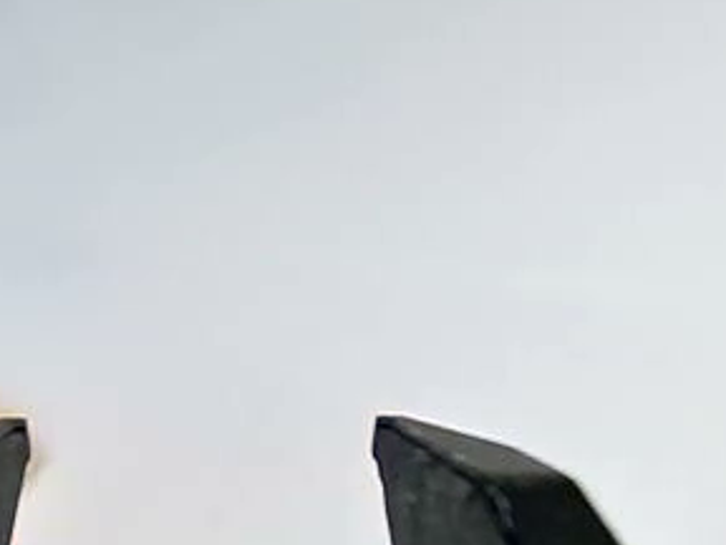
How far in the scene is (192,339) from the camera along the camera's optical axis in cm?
24.1

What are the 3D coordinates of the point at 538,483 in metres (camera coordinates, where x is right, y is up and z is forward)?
(0.016, -0.020, 0.074)

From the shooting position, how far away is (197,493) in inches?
7.90

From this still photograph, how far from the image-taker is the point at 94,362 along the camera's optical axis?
0.24m

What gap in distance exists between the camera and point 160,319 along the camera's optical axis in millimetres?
249

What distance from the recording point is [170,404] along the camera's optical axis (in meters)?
0.22

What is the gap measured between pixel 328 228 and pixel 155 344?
0.07 metres

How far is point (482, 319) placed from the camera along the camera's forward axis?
23.5 cm

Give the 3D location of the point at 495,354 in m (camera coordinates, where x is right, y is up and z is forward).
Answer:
(0.036, -0.023, 0.225)

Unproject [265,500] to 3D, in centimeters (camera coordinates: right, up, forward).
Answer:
(-2.5, -6.0, 19.7)

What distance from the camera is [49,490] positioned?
205 millimetres

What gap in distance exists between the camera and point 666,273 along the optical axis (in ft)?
0.79

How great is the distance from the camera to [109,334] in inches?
9.69
